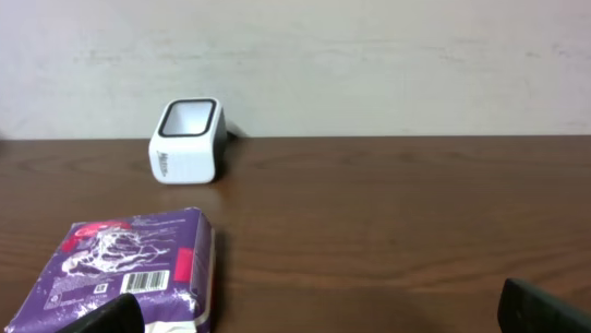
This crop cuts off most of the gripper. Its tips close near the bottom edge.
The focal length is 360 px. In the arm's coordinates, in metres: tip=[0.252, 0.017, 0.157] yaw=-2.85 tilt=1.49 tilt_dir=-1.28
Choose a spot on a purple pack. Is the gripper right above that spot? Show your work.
Purple pack: at (142, 256)
Spot straight below the gripper: below the picture
Offset right in the picture: about -0.140 m
Offset up in the picture: about 0.152 m
Picture right, in the arm's axes = (cos(yaw), sin(yaw)) = (cos(-2.85), sin(-2.85)) = (-0.958, -0.287)
Picture up, in the arm's axes = (-sin(yaw), cos(yaw)) = (0.287, -0.958)
Move = offset right * picture right + offset up * picture up = -0.140 * (-0.958, -0.287) + 0.152 * (0.287, -0.958) = (0.178, -0.105) m
New position = tip + move = (0.252, 0.017) + (0.178, -0.105) = (0.430, -0.088) m
Distance to move = sqrt(0.178^2 + (-0.105)^2) = 0.207 m
Lined up (within 0.02 m)? 0.207 >= 0.02, so no
